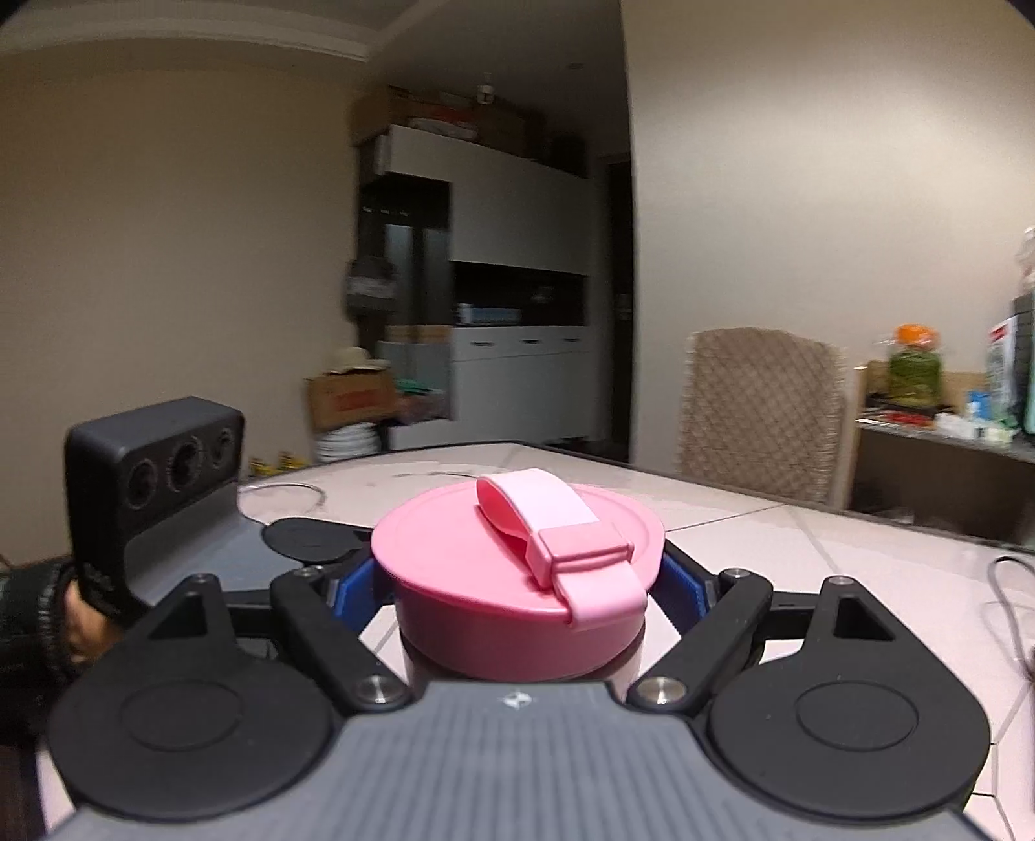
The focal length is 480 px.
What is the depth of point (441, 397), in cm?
240.9
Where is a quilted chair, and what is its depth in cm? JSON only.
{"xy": [764, 415], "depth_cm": 106.4}
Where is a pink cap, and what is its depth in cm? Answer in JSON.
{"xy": [492, 583], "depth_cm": 11.0}
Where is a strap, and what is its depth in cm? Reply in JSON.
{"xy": [557, 537], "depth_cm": 11.1}
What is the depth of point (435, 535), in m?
0.132
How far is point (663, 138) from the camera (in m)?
1.238
